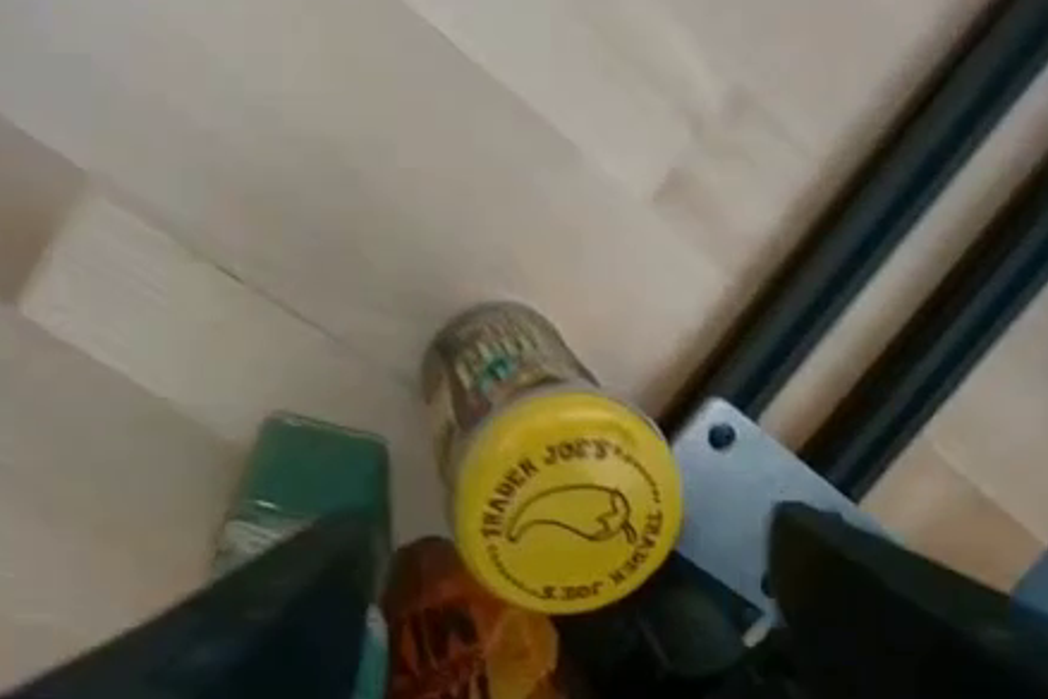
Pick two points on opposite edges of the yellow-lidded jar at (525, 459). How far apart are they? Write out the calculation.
True size ~ 4.4 cm
Edge pixels: (446, 478), (656, 430)
Size in the image = sqrt((656 - 446)**2 + (478 - 430)**2) = 215 px
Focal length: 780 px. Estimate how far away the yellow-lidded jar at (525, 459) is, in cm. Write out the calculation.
Depth = focal length * true size / size in the image = 780 * 4.4 / 215 = 16.0 cm
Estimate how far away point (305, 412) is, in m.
0.255
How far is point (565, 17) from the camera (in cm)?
23.2
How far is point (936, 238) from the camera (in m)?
0.268
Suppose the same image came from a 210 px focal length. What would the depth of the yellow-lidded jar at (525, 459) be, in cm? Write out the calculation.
Depth = focal length * true size / size in the image = 210 * 4.4 / 215 = 4.3 cm
